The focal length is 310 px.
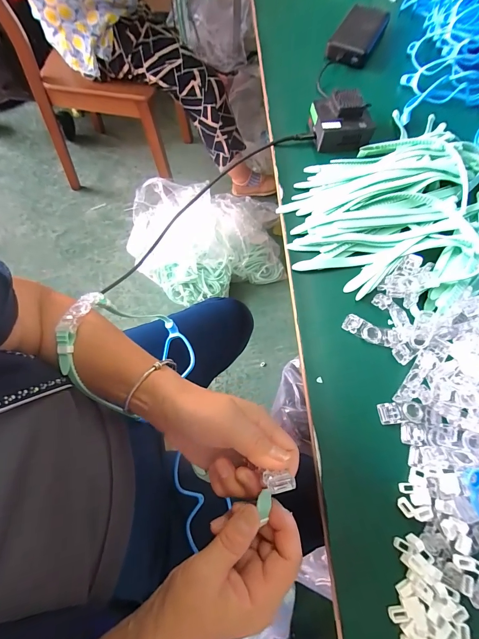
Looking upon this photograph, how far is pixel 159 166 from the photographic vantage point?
3.912ft

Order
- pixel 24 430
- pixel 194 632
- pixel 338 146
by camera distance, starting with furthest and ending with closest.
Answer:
pixel 338 146, pixel 24 430, pixel 194 632

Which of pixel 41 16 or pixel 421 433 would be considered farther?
pixel 41 16

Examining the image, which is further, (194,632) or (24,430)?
(24,430)

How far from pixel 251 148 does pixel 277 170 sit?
3.463 feet

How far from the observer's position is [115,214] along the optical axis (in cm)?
133.3

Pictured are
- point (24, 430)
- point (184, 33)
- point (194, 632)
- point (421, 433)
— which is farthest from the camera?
point (184, 33)

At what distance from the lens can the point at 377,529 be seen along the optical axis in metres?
0.269

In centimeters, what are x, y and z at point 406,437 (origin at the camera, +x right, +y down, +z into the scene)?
(16.0, 11.3, 29.3)

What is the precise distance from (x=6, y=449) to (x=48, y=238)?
1.330 m

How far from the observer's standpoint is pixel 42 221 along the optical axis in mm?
1303

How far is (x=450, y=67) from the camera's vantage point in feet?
1.642

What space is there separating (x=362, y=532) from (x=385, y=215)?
0.350 meters

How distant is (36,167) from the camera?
1444 millimetres

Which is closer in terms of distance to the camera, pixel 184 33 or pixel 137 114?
pixel 137 114

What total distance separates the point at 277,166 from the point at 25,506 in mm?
472

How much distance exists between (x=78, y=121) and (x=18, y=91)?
12.37 inches

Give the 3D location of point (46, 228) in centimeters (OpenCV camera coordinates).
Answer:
(-81.8, -38.4, 129.4)

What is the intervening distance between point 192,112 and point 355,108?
0.811 m

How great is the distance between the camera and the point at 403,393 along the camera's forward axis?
0.990 ft

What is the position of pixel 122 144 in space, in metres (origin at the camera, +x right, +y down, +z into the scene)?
(-0.570, -0.854, 1.491)

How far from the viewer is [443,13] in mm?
533

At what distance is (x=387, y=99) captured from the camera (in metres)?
0.535
